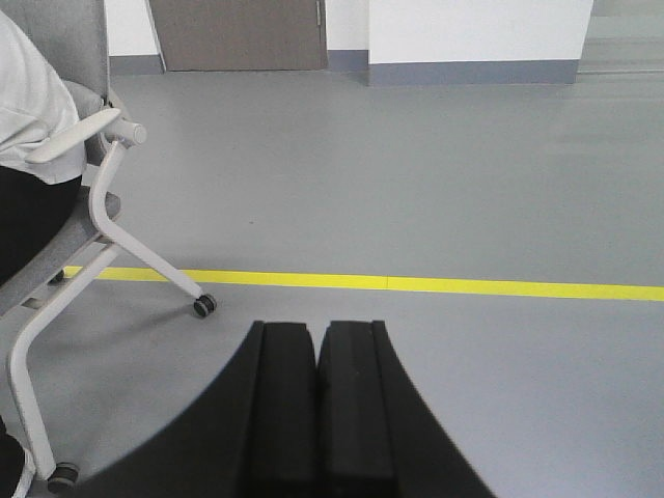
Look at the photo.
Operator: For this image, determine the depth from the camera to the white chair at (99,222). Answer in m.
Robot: 0.96 m from the camera.
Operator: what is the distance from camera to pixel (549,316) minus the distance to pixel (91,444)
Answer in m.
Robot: My estimate is 0.21 m.
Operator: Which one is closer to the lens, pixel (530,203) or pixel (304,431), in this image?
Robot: Pixel (304,431) is in front.
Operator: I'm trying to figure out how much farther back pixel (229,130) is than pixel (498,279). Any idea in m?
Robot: Pixel (229,130) is farther by 0.88 m.
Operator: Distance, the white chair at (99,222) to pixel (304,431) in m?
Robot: That's roughly 0.96 m.
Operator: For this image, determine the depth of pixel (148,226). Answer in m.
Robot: Close to 1.70 m.
